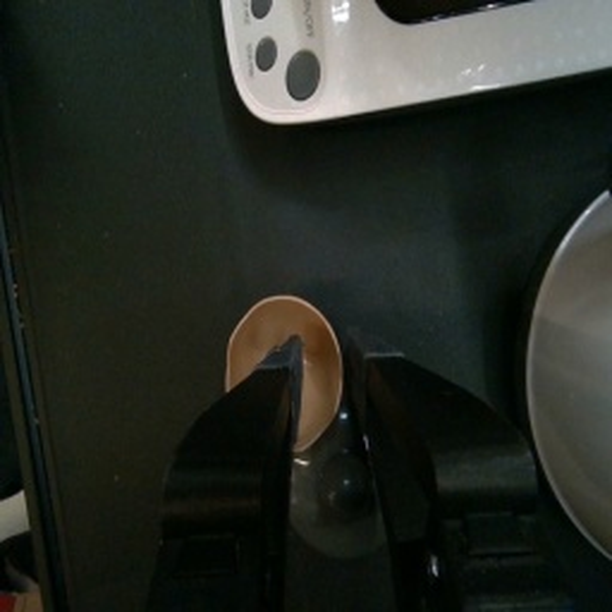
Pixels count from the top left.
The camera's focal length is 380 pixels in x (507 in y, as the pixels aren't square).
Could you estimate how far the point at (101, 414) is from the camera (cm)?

17.0

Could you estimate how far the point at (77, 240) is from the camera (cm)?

17.0

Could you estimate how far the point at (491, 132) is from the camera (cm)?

14.9

